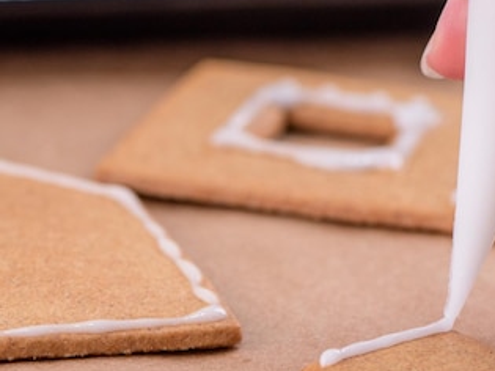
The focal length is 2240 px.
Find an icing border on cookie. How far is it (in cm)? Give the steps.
Position in the image: (330, 98)
Endpoints: (219, 126), (436, 124)
Apparent span = √((436 - 219)² + (126 - 124)²) = 217 px
True span ≈ 6.5 cm
Depth = focal length × true span / apparent span = 2240 × 6.5 / 217 = 67.1 cm
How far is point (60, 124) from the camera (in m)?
0.691
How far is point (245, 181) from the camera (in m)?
0.637
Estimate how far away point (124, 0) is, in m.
0.745
